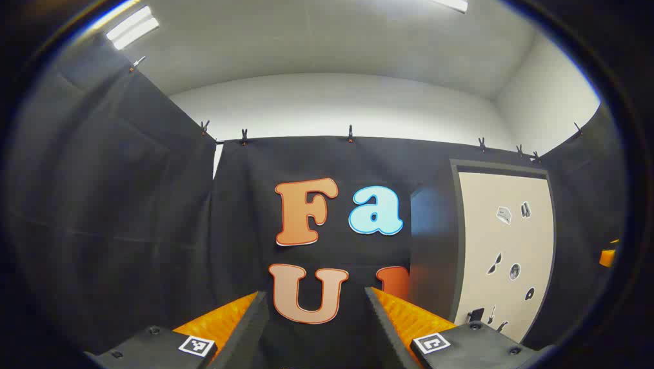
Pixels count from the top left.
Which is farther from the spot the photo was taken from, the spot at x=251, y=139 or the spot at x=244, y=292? The spot at x=251, y=139 sits farther back.
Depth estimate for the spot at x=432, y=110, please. That's 146.4 centimetres.
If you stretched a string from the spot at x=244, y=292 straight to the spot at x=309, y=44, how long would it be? 218.1 centimetres or so.
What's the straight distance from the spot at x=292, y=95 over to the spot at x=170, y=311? That's roughly 182.2 centimetres.
